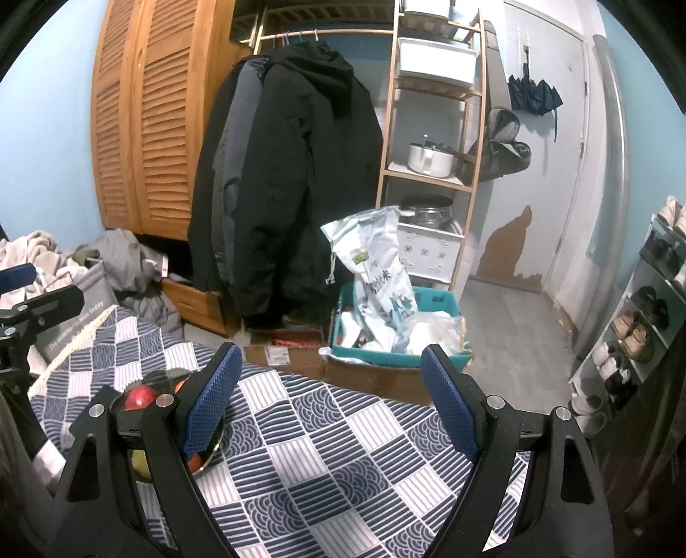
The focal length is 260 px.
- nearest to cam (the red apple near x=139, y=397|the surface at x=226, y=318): red apple near x=139, y=397
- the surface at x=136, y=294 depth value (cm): 84
